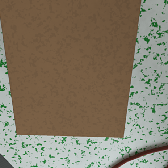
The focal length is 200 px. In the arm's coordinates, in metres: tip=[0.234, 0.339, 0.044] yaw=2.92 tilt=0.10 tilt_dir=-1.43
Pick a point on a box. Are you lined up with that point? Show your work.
Box: pixel (70, 64)
Where the gripper would land: (77, 79)
Gap right in the image ≈ -0.007 m
Gap up in the image ≈ 0.014 m
Image right, in the arm's axes = (cos(yaw), sin(yaw)) = (cos(2.92), sin(2.92)) = (-0.976, 0.220)
Image up, in the arm's axes = (-sin(yaw), cos(yaw)) = (-0.220, -0.976)
Move = gap right * image right + gap up * image up = -0.007 * (-0.976, 0.220) + 0.014 * (-0.220, -0.976) = (0.004, -0.015) m
New position = tip + move = (0.234, 0.339) + (0.004, -0.015) = (0.238, 0.324) m
Length of the move = sqrt(0.004^2 + (-0.015)^2) = 0.016 m
Lined up (within 0.02 m)? 0.016 < 0.02, so yes
